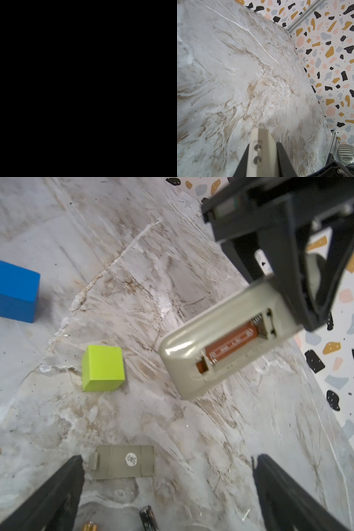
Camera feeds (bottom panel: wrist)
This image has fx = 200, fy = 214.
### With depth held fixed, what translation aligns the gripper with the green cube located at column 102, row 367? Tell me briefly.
Shift 5.4 centimetres left and 0.2 centimetres up.

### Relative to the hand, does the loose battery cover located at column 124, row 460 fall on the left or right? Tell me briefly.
That's left.

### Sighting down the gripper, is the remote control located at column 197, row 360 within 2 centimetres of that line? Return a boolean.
false

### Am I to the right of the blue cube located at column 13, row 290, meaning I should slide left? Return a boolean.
true

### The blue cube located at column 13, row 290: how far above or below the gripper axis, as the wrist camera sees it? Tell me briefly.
You need 5.9 centimetres up.

